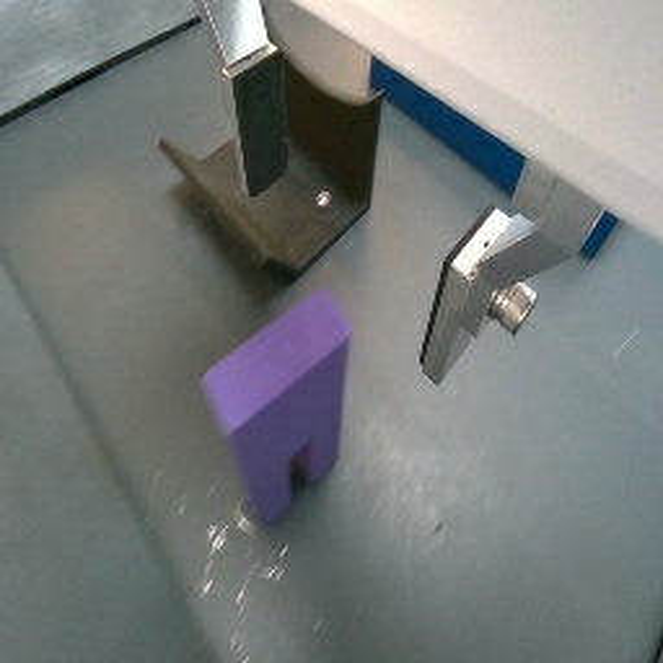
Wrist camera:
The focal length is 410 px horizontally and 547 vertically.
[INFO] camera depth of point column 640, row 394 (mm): 252
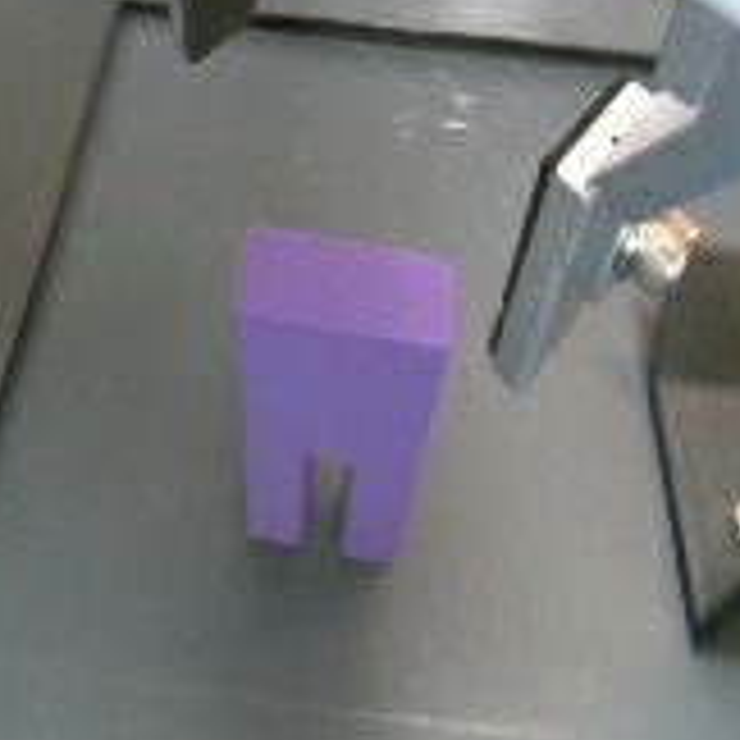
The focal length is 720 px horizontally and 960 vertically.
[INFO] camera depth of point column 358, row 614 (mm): 244
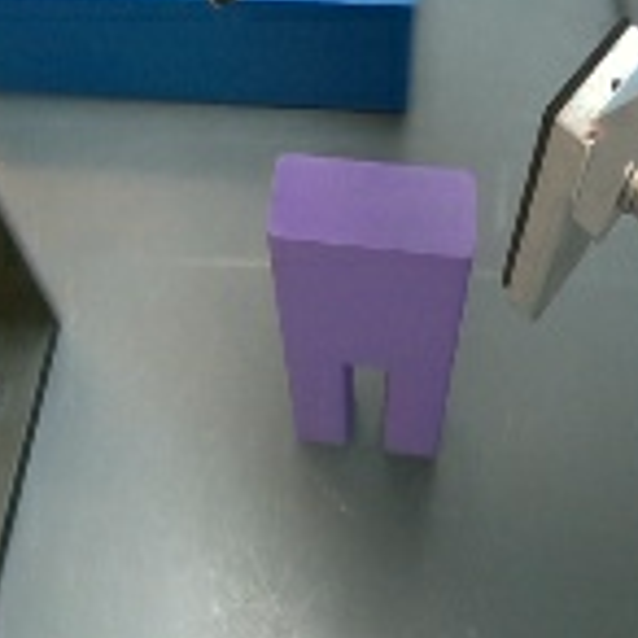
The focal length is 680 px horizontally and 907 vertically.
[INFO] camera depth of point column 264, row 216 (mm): 296
